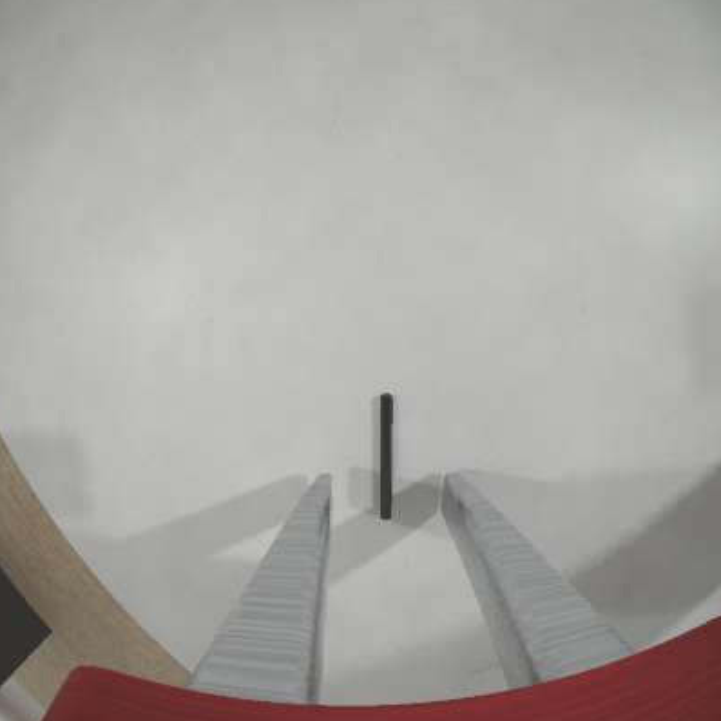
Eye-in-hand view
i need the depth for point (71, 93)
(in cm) 12.6cm or so.
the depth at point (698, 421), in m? It's roughly 0.125m from the lens.
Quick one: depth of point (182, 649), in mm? About 179mm from the camera.
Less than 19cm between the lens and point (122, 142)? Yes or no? yes
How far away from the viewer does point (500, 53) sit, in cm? Somewhere near 11.0cm.
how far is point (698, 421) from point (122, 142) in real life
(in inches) About 10.8in.
